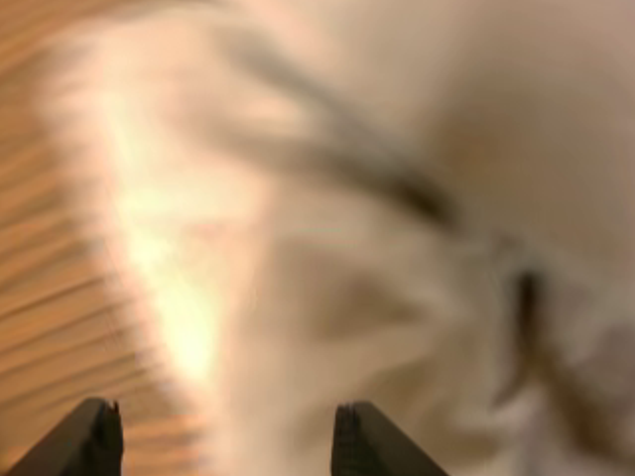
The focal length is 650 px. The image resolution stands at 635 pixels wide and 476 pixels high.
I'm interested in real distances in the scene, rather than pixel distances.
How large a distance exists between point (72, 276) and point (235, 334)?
5.5cm

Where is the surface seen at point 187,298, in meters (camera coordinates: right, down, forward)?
(-0.039, 0.018, 0.189)

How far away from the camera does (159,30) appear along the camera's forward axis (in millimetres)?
176

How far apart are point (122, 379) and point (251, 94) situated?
9.9cm

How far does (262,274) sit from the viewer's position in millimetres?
185

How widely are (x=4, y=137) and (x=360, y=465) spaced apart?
15.9 cm

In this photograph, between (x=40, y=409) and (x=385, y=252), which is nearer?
(x=385, y=252)

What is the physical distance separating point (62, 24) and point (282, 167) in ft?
0.255

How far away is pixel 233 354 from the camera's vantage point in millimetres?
189

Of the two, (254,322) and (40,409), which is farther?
(40,409)

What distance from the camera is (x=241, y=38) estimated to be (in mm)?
173

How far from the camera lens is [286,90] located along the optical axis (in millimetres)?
176

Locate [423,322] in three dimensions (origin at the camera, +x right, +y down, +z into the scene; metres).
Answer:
(0.027, 0.022, 0.177)

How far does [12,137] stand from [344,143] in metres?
0.102

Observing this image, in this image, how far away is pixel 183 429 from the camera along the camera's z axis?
201mm

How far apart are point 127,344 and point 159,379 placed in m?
0.015

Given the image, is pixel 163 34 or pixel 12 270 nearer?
pixel 163 34

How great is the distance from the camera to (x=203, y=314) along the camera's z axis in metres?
0.189

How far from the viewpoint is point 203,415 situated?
0.195 meters

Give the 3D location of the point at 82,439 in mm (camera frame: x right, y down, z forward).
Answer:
(-28, 24, 75)

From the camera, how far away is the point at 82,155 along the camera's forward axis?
186mm
